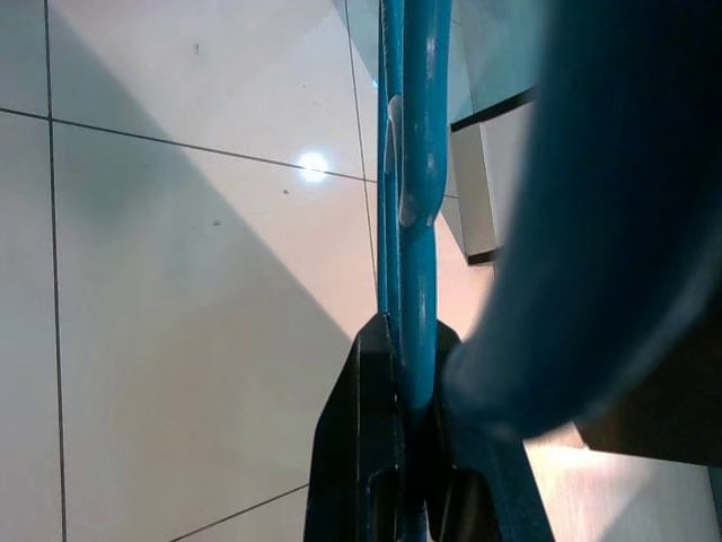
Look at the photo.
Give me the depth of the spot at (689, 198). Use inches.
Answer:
roughly 2.3 in
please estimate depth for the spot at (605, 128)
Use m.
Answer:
roughly 0.061 m
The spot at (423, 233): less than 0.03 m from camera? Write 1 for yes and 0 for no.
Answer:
0
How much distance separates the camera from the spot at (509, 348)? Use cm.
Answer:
roughly 7.3 cm
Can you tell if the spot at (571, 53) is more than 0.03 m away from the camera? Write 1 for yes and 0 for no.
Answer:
1
